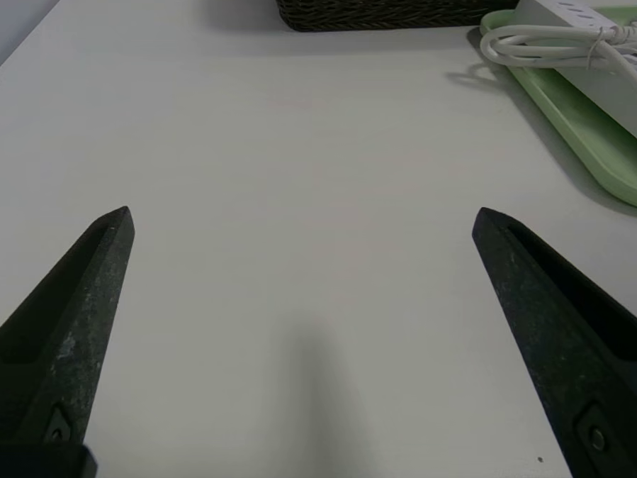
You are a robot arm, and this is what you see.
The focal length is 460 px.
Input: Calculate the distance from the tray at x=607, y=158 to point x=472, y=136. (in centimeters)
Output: Approximately 7.8 cm.
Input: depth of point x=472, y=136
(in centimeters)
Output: Its depth is about 31.5 cm.
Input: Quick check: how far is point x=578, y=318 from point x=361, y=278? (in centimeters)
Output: approx 14.4 cm
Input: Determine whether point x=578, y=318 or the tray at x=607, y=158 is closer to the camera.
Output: It's point x=578, y=318.
